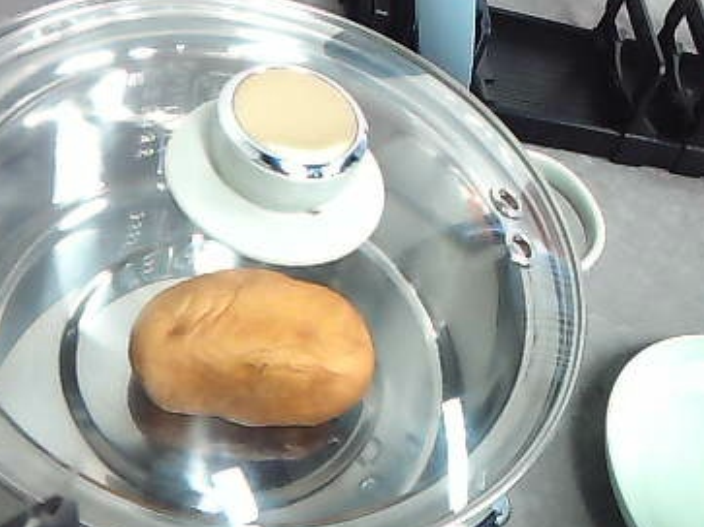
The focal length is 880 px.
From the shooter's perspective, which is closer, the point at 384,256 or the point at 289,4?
the point at 289,4

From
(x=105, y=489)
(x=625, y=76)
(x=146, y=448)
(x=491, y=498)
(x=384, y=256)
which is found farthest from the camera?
(x=625, y=76)

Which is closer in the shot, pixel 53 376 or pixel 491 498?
pixel 491 498

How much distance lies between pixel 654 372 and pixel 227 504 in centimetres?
25.6

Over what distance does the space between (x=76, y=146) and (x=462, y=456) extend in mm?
194

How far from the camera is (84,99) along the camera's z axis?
1.159 feet

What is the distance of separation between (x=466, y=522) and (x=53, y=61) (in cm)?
22.5

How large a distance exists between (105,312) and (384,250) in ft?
0.432

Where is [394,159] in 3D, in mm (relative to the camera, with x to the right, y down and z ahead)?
(19, -46, 394)

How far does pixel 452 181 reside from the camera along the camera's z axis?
1.249 feet

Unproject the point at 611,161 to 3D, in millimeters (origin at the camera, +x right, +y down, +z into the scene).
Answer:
(182, -71, 608)

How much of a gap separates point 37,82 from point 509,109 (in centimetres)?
32.8

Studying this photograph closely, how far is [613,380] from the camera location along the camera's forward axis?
19.52 inches

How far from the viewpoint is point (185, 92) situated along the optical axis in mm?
374

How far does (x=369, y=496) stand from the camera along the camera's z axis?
14.66 inches

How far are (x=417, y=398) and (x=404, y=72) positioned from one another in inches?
5.71

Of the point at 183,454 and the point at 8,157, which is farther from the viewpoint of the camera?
the point at 183,454

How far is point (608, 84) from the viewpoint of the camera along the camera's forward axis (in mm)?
637

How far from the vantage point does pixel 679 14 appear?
0.625 m

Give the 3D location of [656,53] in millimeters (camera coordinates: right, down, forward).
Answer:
(195, -135, 559)

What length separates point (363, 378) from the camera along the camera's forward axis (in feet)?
1.138

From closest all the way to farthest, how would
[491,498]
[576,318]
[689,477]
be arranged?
[491,498] → [576,318] → [689,477]

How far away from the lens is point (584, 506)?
0.441 m
